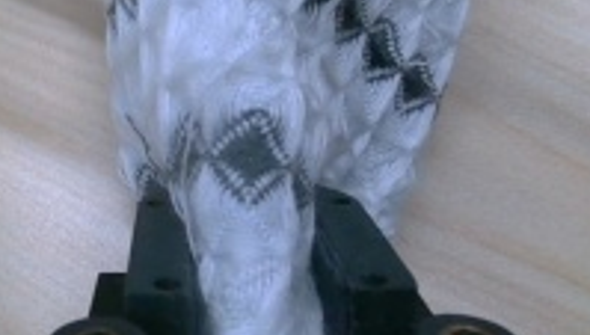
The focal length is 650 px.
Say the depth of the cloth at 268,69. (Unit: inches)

About 3.2 inches from the camera.

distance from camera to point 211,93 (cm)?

Its depth is about 8.2 centimetres.

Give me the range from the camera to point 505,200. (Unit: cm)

It's 13.7 centimetres away.

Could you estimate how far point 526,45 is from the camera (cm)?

It's about 15.6 centimetres away.

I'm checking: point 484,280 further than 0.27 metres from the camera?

no

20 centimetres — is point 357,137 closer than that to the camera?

yes

